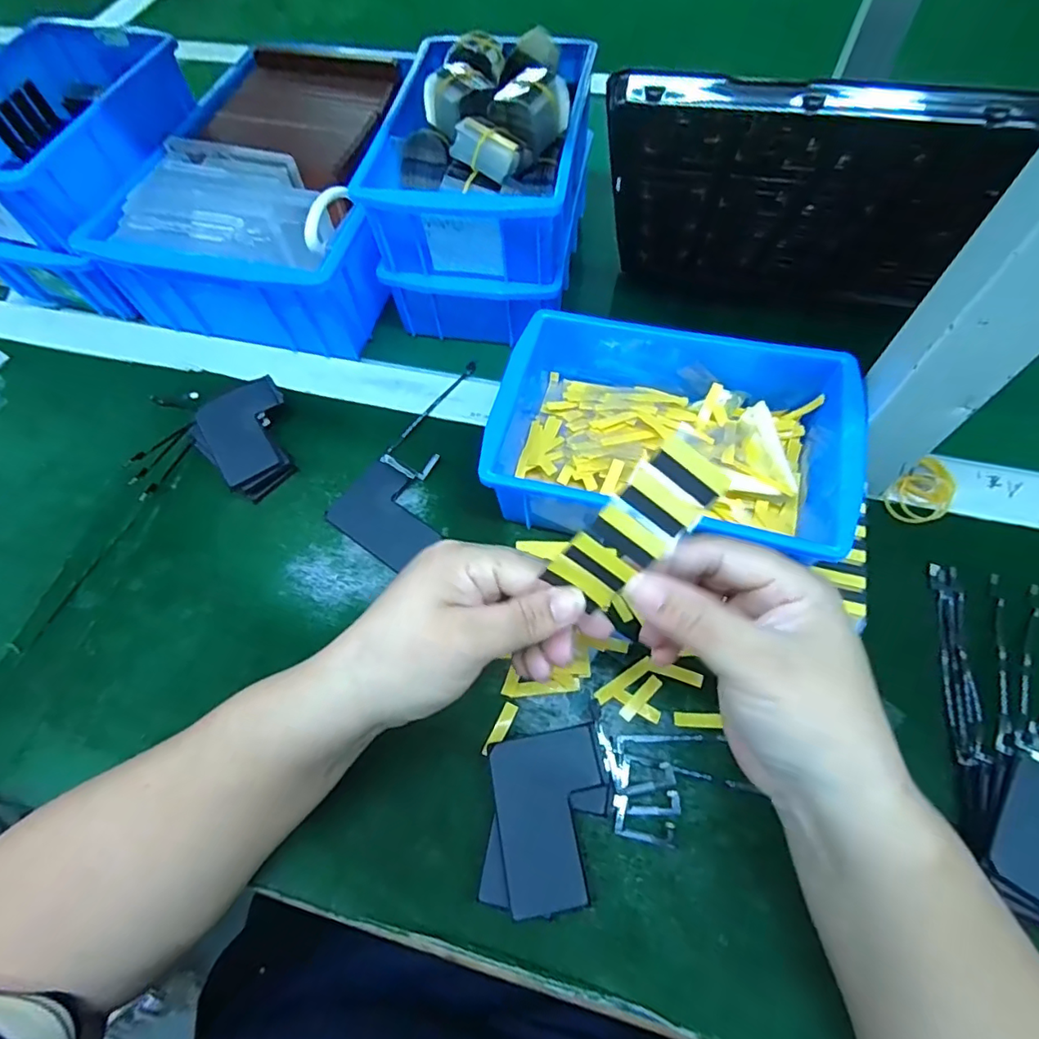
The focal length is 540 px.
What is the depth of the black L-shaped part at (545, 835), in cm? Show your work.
Endpoints: (551, 731), (538, 918)
Real size ≈ 9.2 cm
Apparent size = sqrt((551 - 538)^2 + (918 - 731)^2) = 187 px
Distance = focal length * real size / apparent size = 540 * 9.2 / 187 = 26.6 cm
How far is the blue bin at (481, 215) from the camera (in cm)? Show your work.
Endpoints: (348, 186), (579, 184)
Real size ≈ 16.3 cm
Apparent size = sqrt((579 - 348)^2 + (186 - 184)^2) = 231 px
Distance = focal length * real size / apparent size = 540 * 16.3 / 231 = 38.1 cm
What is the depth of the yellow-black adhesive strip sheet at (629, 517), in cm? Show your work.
Endpoints: (685, 438), (553, 585)
Real size ≈ 7.7 cm
Apparent size = sqrt((685 - 553)^2 + (585 - 438)^2) = 198 px
Distance = focal length * real size / apparent size = 540 * 7.7 / 198 = 21.0 cm
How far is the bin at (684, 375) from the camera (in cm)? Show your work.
Endpoints: (489, 414), (866, 469)
Real size ≈ 23.9 cm
Apparent size = sqrt((866 - 489)^2 + (469 - 414)^2) = 381 px
Distance = focal length * real size / apparent size = 540 * 23.9 / 381 = 33.9 cm
